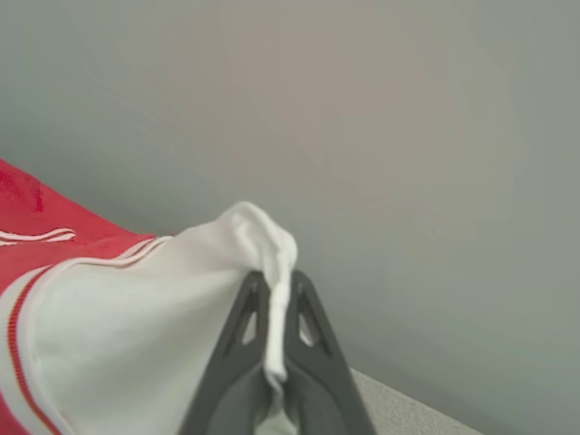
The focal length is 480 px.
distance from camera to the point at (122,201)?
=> That's 53.0 cm.
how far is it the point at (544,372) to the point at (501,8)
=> approx 28.7 cm
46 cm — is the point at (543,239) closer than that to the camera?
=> Yes
